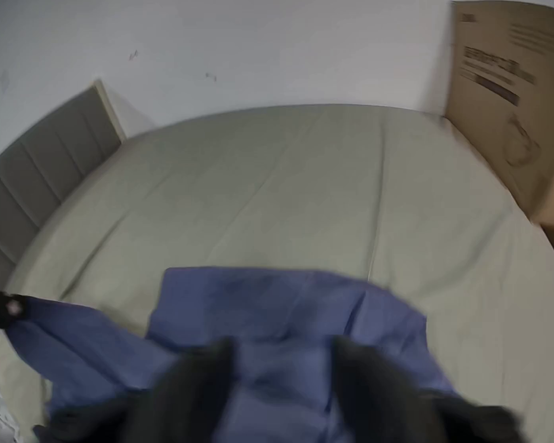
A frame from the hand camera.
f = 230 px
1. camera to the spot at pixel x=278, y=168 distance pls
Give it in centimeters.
Roughly 46.3 cm.
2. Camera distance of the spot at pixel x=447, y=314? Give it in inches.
8.1 in or so.
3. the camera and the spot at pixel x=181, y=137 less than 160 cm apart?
yes
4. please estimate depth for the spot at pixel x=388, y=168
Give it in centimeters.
About 42.3 cm from the camera.
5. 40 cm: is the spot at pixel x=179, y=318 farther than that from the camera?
no
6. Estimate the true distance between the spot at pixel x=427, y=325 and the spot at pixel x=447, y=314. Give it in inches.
Roughly 1.4 in.
